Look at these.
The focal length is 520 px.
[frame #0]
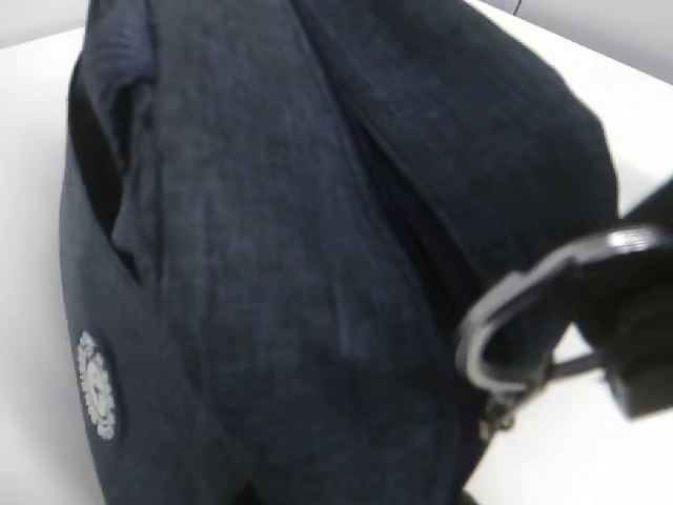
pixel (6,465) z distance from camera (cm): 22.0
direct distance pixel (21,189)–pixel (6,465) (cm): 17.7
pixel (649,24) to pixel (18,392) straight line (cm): 66.9
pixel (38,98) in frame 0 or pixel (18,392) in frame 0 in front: pixel (18,392) in frame 0
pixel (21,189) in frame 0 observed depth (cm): 32.9
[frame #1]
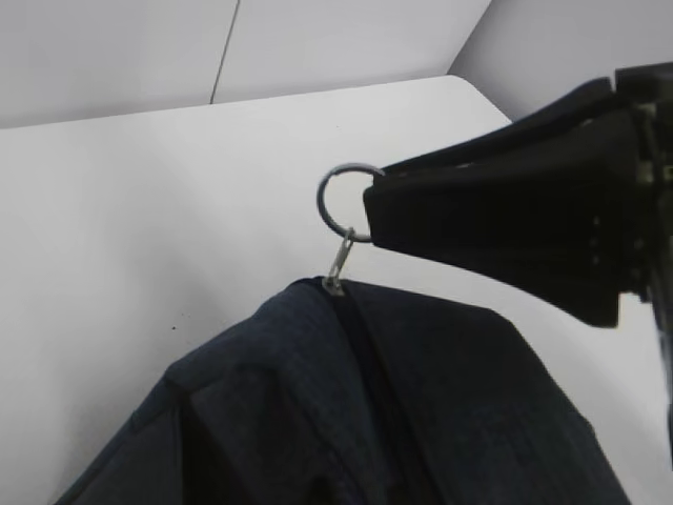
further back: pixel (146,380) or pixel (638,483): pixel (638,483)
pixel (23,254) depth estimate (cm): 31.9
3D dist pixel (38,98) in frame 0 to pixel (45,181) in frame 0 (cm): 9.6
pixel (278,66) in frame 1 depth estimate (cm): 50.5
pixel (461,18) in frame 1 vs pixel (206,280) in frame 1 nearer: pixel (206,280) in frame 1
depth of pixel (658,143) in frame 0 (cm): 48.4
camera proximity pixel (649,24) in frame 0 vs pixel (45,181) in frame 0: pixel (45,181) in frame 0
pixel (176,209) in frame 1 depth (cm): 38.6
